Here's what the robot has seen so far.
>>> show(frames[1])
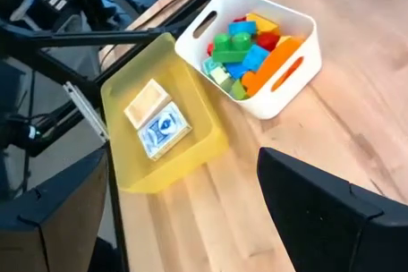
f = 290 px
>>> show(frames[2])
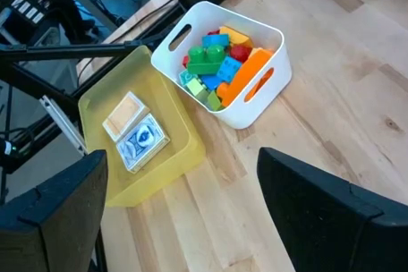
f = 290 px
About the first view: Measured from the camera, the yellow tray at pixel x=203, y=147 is 415 millimetres away.
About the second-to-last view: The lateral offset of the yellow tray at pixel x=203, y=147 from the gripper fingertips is 49 millimetres right.
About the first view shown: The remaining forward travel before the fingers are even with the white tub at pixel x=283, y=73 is 264 millimetres.
